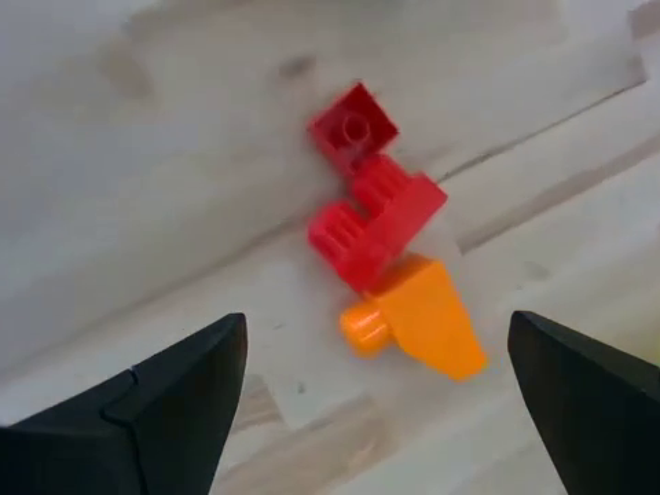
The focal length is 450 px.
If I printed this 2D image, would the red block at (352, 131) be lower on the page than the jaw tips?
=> no
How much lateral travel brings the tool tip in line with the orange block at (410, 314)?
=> right 2.3 cm
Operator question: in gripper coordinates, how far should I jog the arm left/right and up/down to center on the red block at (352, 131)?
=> left 0.6 cm and up 3.7 cm
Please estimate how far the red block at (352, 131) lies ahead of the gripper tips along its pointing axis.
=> 12.1 cm
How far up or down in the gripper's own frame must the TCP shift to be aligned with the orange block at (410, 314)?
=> down 4.7 cm
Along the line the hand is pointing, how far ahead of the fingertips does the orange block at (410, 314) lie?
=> 9.7 cm
